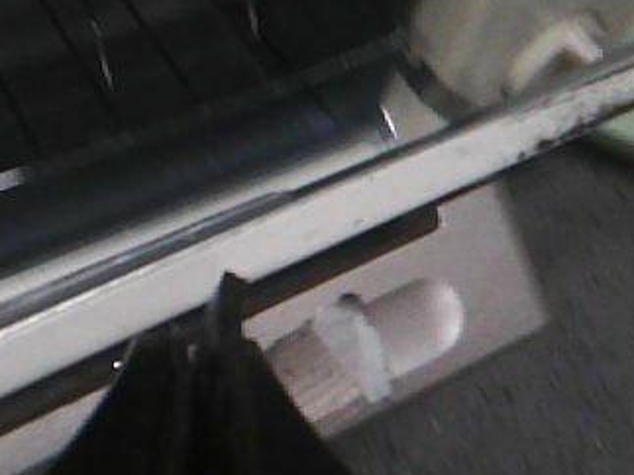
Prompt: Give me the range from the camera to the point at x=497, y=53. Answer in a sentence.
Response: It's roughly 11.8 inches from the lens.

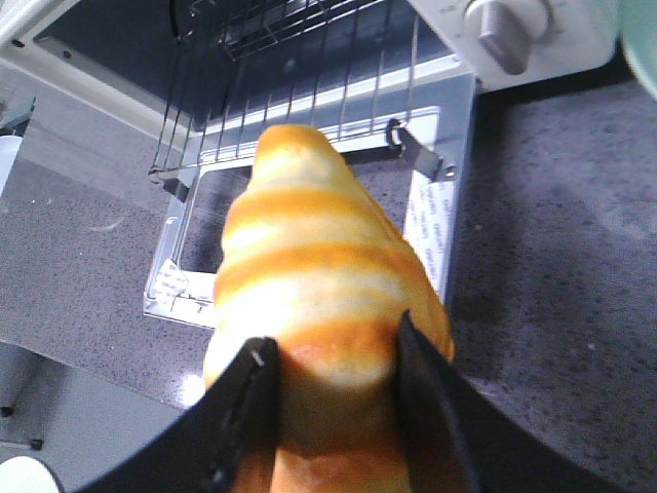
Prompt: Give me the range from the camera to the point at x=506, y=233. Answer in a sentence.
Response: It's roughly 10.8 inches from the lens.

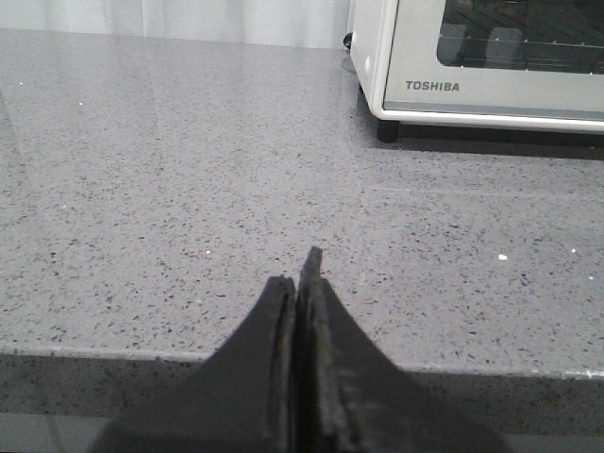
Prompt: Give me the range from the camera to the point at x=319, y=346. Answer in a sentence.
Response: It's roughly 3.3 inches from the lens.

